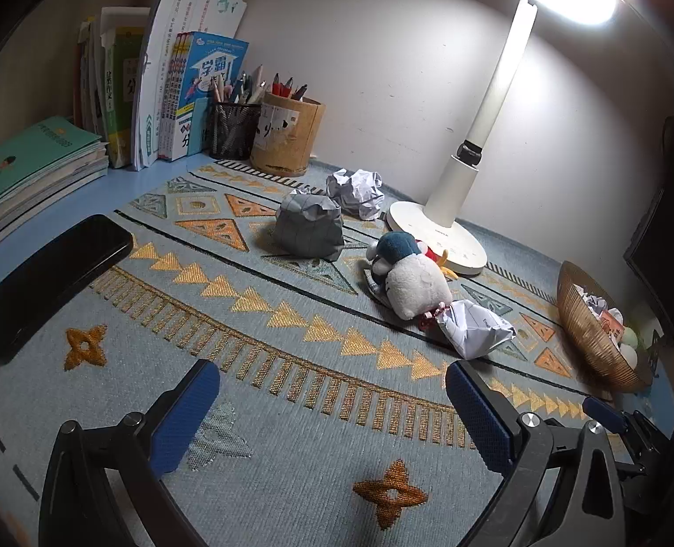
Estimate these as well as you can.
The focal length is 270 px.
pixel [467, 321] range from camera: 0.213 m
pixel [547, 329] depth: 0.288 m
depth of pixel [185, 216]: 0.240 m
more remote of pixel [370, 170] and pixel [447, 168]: pixel [370, 170]
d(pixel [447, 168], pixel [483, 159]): 0.101 m
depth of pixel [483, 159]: 0.372 m
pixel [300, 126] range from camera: 0.338 m
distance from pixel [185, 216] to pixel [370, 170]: 0.308 m
